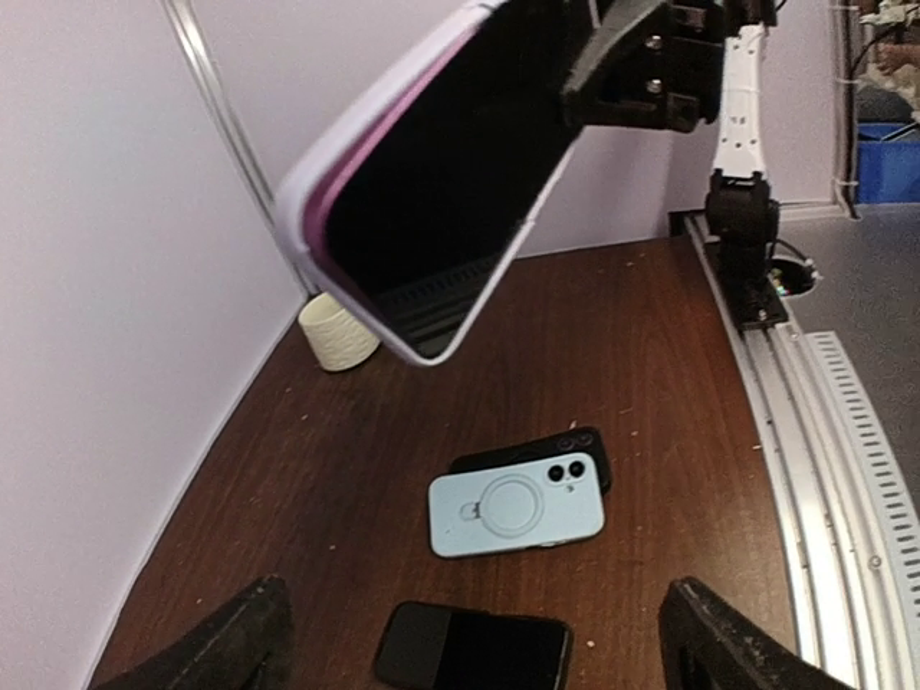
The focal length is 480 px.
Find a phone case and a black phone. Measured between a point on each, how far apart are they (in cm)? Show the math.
Phone case: at (541, 502), depth: about 39.6 cm
Black phone: at (436, 647), depth: about 33.2 cm
Difference across the image: about 13.5 cm
Depth difference = 39.6 - 33.2 = 6.4 cm
Distance = sqrt(difference across the image^2 + depth difference^2) = sqrt(13.5^2 + 6.4^2) = 14.9 cm
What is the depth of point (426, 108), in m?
0.105
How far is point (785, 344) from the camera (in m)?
0.460
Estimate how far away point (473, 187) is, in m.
0.130
